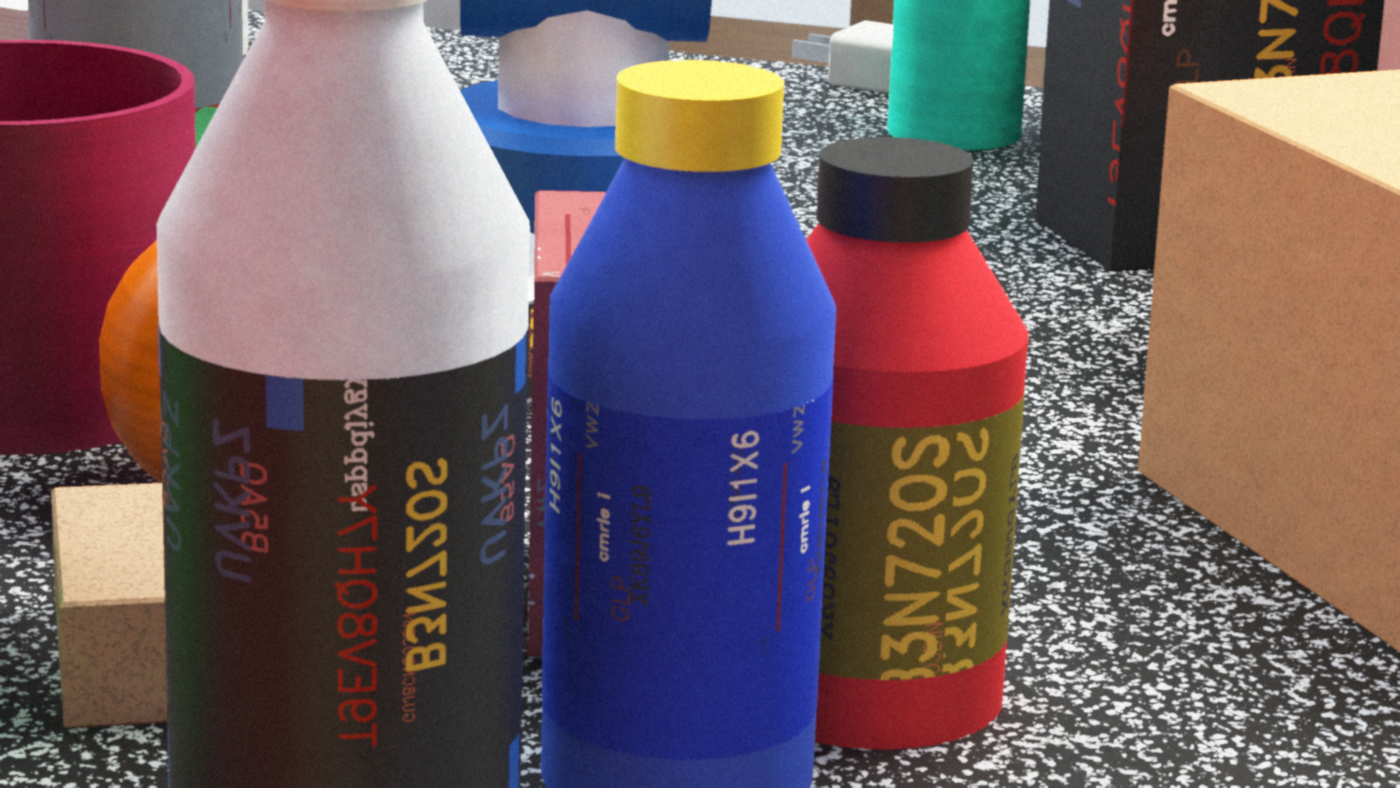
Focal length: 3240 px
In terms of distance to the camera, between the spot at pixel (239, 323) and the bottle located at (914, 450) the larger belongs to the bottle located at (914, 450).
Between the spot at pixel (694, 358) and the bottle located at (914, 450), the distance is 7cm.
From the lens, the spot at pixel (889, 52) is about 115cm away.
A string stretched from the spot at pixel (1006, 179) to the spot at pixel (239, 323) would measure 56cm.
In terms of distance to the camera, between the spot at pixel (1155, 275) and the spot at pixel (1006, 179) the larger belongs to the spot at pixel (1006, 179).
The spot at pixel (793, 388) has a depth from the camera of 58cm.
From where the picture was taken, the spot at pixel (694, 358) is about 57cm away.
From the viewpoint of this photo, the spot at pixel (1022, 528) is 76cm away.
